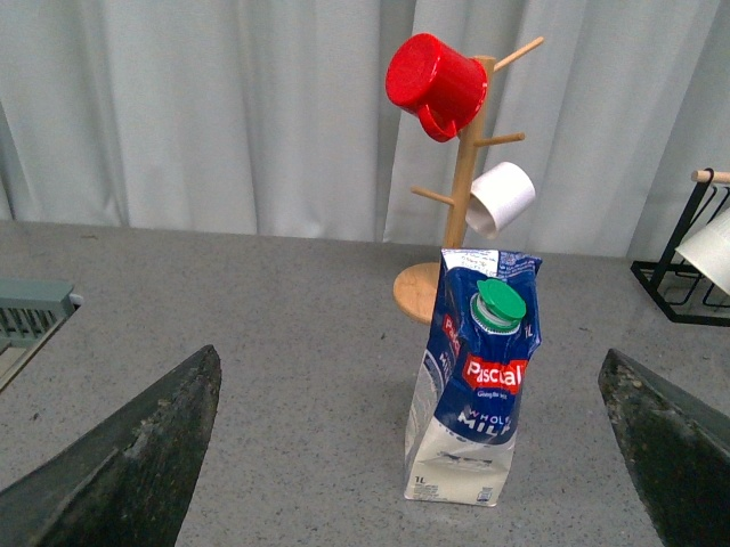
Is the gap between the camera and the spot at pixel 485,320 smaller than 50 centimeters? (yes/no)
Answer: Yes
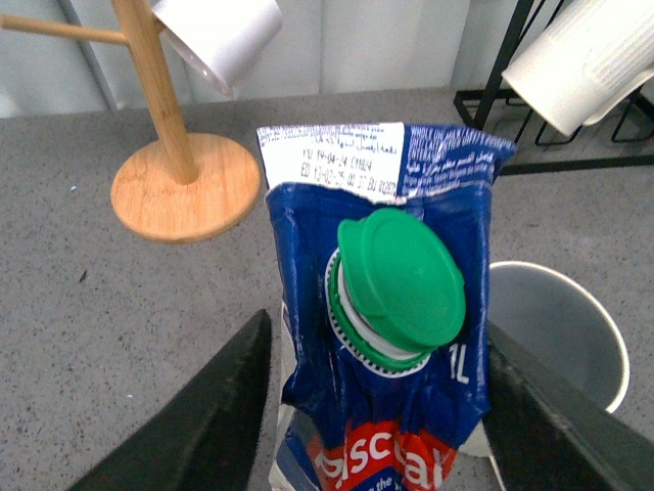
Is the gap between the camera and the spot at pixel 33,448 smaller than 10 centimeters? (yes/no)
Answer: No
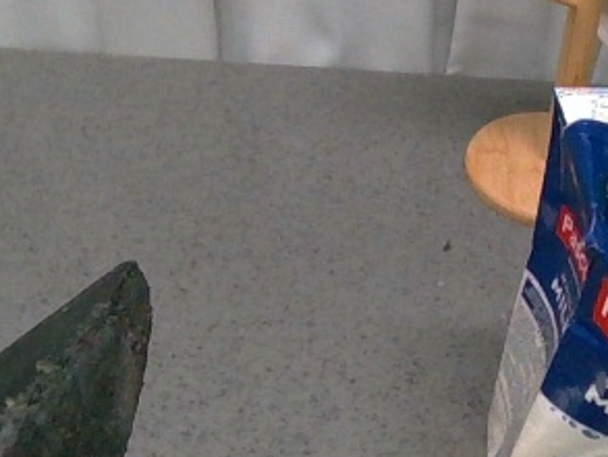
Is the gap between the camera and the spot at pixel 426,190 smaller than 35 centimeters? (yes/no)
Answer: No
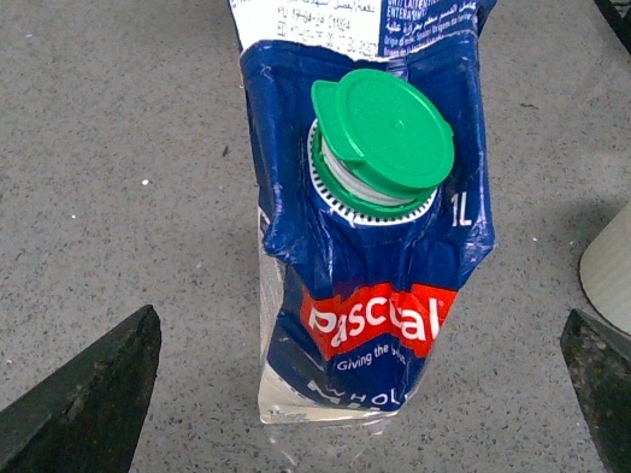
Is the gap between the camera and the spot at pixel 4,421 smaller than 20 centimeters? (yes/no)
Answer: Yes
